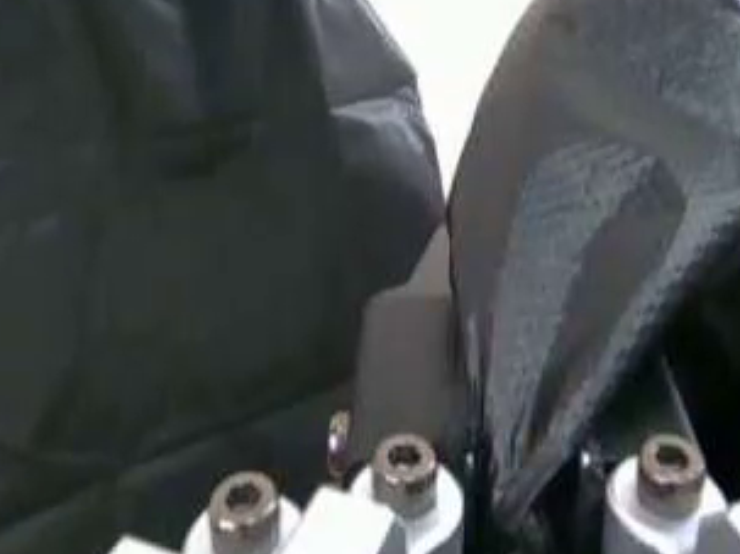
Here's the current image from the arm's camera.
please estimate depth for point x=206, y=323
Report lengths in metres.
0.407 m

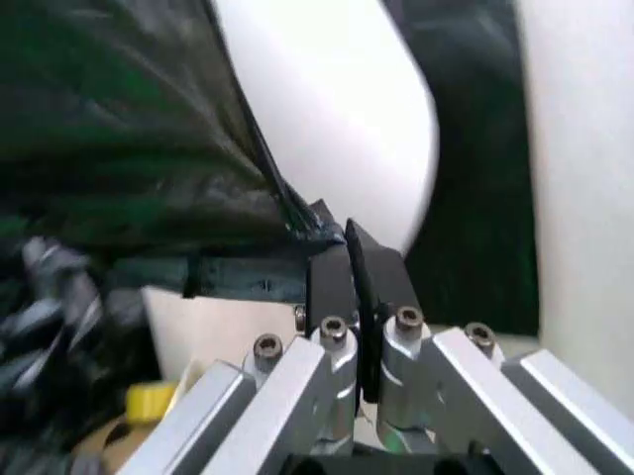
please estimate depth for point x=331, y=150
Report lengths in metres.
0.373 m

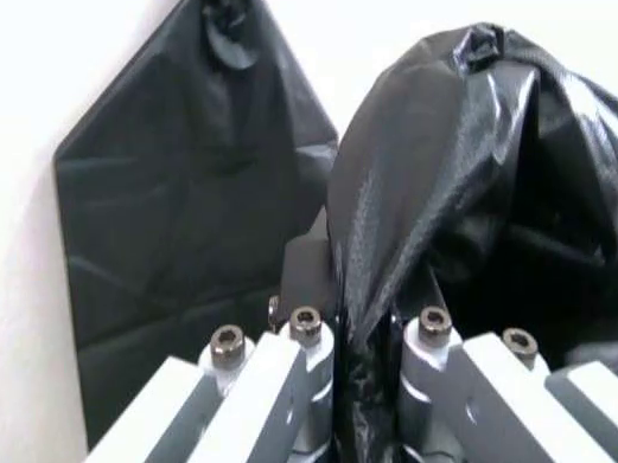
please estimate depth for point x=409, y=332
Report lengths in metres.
0.091 m

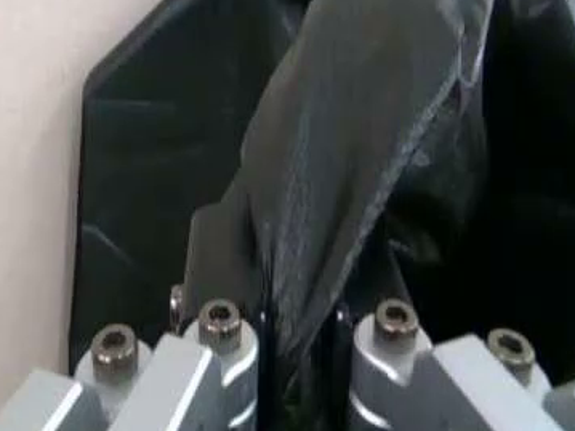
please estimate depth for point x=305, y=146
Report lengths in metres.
0.117 m

